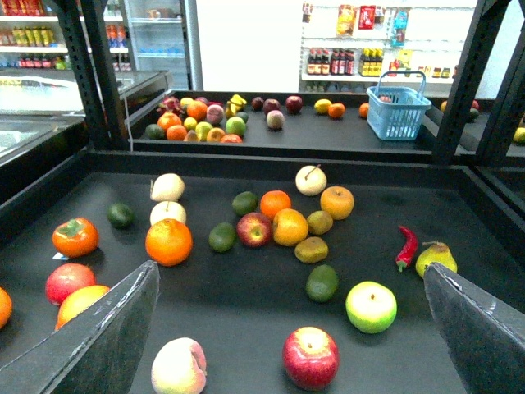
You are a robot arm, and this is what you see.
How far must the fingertips go to be at the red apple seen at x=310, y=352? ~40.4 cm
